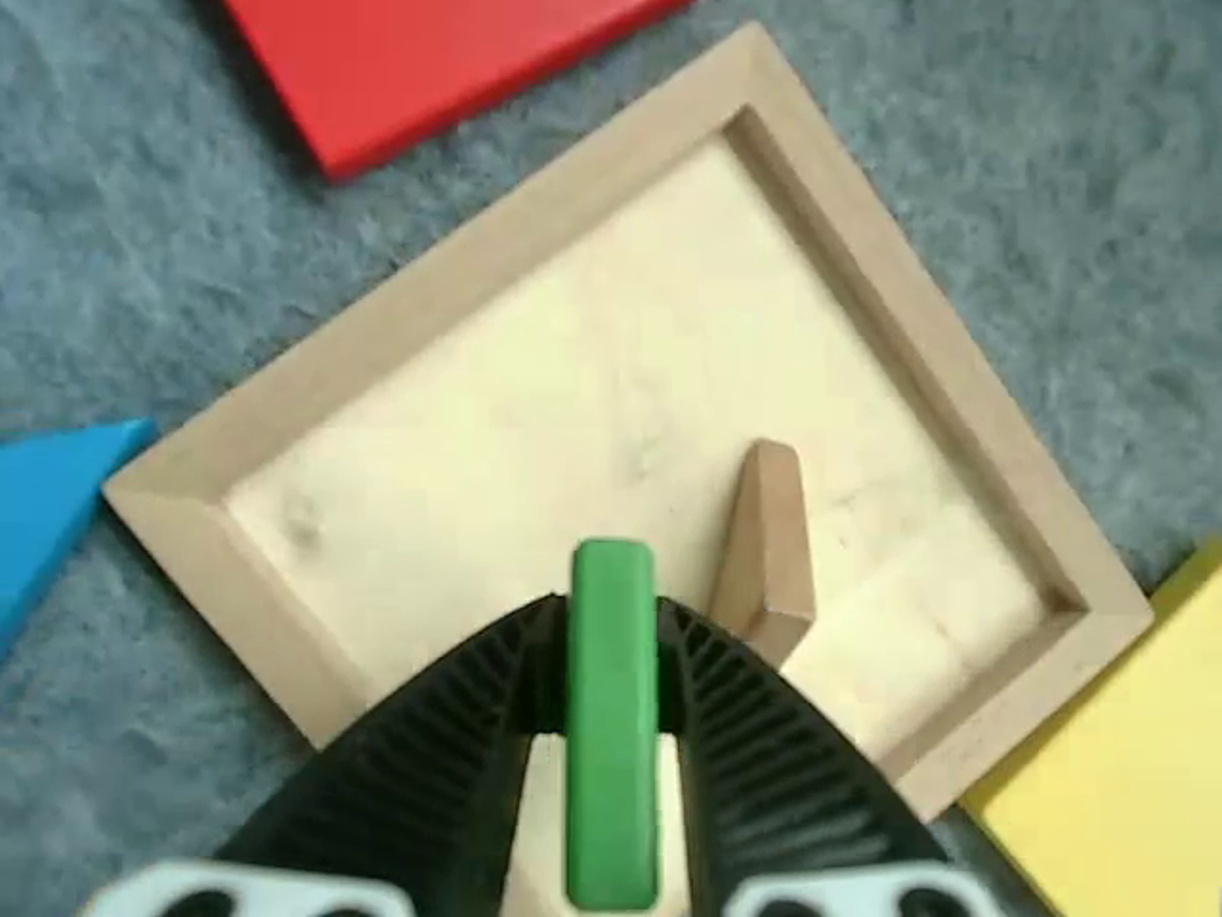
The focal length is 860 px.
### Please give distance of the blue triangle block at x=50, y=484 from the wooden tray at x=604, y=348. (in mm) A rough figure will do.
approximately 82 millimeters

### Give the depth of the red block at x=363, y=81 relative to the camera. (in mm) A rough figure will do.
approximately 127 millimeters

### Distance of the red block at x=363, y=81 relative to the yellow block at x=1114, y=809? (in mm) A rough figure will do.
approximately 171 millimeters

